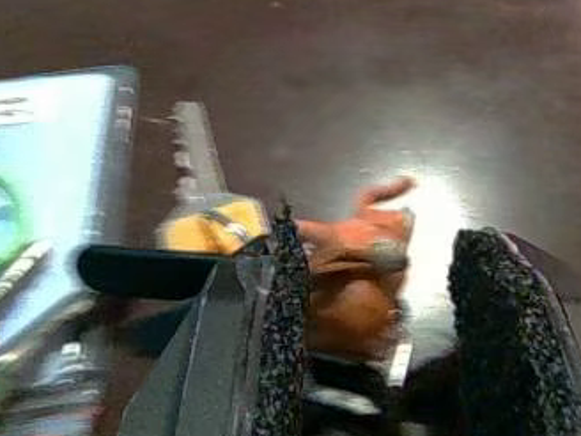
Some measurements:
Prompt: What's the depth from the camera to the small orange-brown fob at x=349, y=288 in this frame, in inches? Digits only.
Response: 4.8

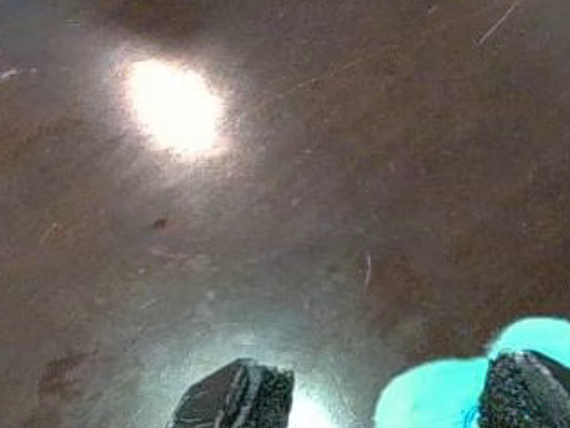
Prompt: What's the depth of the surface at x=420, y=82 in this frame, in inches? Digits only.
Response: 11.0

